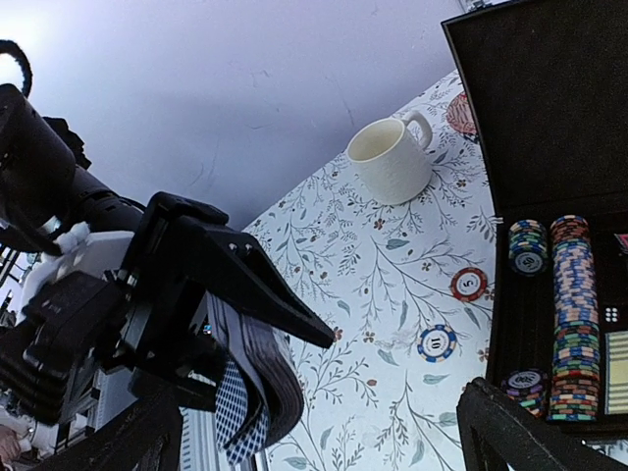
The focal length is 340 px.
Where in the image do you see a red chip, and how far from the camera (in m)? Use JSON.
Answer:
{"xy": [468, 284], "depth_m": 0.322}

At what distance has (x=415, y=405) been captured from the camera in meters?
0.279

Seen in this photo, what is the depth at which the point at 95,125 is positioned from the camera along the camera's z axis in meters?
0.545

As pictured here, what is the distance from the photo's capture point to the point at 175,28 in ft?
1.596

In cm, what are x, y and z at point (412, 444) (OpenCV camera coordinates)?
(8.9, 19.2, 25.6)

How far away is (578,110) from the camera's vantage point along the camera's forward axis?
0.746 feet

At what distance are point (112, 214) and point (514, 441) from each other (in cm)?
19.7

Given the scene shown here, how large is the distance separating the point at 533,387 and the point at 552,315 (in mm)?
74

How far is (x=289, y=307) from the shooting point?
14.5 centimetres

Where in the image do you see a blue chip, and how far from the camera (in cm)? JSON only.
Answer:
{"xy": [436, 342], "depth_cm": 30.7}

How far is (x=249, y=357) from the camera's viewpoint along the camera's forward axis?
4.39 inches

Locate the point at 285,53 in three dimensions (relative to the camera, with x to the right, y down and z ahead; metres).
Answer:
(-0.058, -0.339, 0.565)

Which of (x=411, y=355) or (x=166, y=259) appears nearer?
(x=166, y=259)

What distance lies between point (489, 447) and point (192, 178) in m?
0.691

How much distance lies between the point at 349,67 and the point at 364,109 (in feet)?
0.318

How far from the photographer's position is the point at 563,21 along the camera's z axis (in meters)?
0.201

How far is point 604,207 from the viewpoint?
229mm

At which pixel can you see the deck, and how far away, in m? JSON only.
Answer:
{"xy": [244, 397], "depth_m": 0.109}

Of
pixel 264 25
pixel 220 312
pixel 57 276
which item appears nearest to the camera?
pixel 57 276

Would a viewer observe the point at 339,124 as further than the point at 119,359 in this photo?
Yes

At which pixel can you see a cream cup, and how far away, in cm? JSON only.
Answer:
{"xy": [392, 159], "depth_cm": 40.2}
